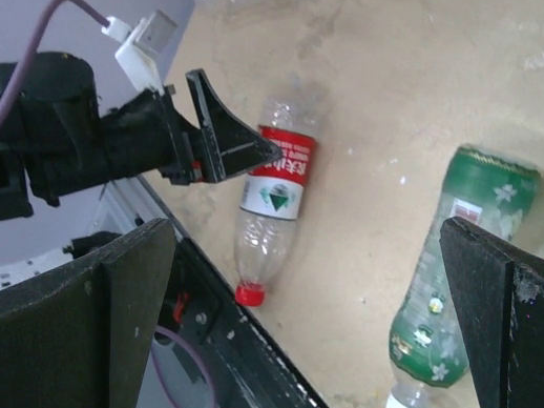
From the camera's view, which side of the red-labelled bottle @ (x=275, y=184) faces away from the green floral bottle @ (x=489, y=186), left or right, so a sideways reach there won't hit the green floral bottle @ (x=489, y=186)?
Left.

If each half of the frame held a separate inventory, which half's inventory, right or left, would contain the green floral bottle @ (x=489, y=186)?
Right.

